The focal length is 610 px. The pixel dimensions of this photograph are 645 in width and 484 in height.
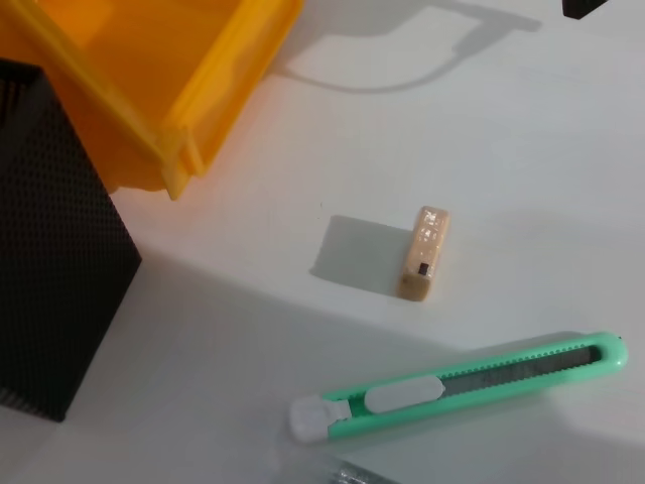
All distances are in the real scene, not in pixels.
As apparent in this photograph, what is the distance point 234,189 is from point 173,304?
0.195 feet

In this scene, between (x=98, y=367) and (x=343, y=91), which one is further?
(x=343, y=91)

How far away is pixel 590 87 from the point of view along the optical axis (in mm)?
301

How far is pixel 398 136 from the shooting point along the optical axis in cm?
28.8

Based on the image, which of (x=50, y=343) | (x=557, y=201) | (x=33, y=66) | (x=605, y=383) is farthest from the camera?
(x=557, y=201)

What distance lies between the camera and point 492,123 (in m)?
0.291

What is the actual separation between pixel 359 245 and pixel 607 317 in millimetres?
101

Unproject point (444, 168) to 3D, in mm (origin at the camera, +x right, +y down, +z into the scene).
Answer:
(59, -35, 278)

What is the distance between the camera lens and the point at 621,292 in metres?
0.249

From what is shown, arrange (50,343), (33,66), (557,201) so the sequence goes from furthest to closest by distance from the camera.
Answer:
(557,201)
(50,343)
(33,66)

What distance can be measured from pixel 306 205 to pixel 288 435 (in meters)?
0.099

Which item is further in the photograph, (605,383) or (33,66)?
(605,383)

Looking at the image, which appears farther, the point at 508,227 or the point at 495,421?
the point at 508,227

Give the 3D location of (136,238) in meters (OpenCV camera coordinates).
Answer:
(-0.076, -0.003, 0.261)

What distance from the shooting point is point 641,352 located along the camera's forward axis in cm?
23.7

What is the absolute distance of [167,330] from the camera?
241 millimetres

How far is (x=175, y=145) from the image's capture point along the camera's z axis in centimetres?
21.0

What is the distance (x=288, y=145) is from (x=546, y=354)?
0.142 m

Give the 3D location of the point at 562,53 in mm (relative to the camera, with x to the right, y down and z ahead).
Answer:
(124, -96, 312)

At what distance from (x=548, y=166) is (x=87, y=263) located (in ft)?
0.654

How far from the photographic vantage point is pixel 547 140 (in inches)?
11.25

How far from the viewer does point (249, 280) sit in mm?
252

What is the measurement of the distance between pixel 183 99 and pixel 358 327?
0.354ft
